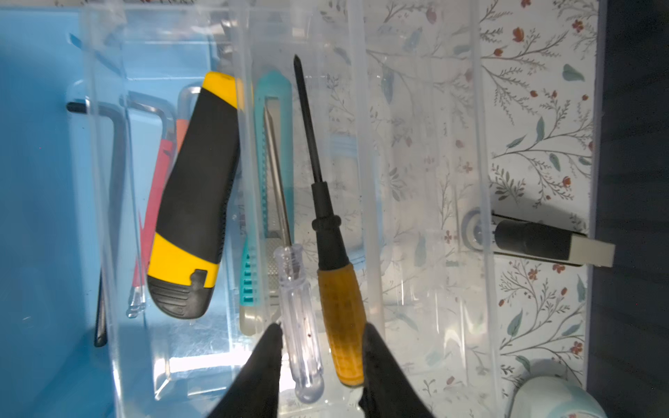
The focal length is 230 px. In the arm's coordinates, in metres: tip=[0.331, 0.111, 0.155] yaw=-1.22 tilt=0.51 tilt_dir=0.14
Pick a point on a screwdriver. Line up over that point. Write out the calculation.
Screwdriver: pixel (345, 318)
Spot straight below the gripper: (313, 309)
Offset right in the image ≈ 0.015 m
Offset up in the image ≈ -0.002 m
Image right, in the arm's axes = (cos(yaw), sin(yaw)) = (cos(-1.22), sin(-1.22)) = (0.344, -0.939)
Image up, in the arm's axes = (-sin(yaw), cos(yaw)) = (0.939, 0.344)
Move = offset right × image right + offset up × image up = 0.015 × (0.344, -0.939) + (-0.002) × (0.939, 0.344) = (0.003, -0.015) m
Target = tip + move = (0.331, 0.111) + (0.003, -0.015) = (0.334, 0.096) m
Distance to move = √(0.003² + (-0.015)²) = 0.015 m
Already lined up (within 0.02 m)? 0.015 < 0.02, so yes
